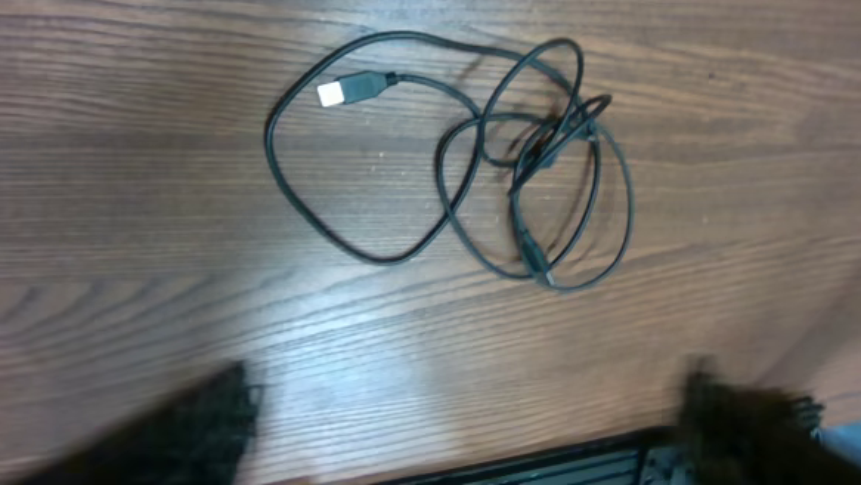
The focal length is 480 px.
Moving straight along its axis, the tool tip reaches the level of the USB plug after 22.2 cm.
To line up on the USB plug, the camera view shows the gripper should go up.
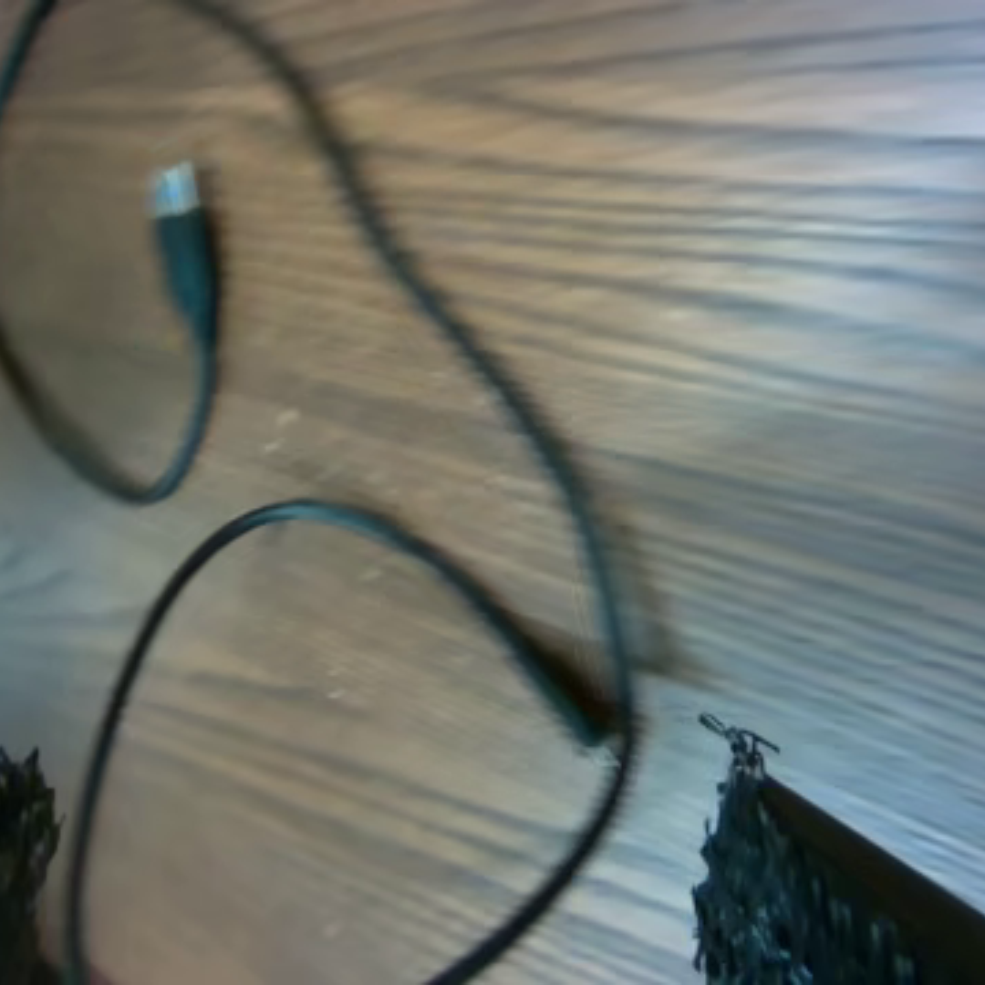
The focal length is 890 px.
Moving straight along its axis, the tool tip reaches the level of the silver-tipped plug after 19.3 cm.
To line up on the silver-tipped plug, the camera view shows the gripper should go up.
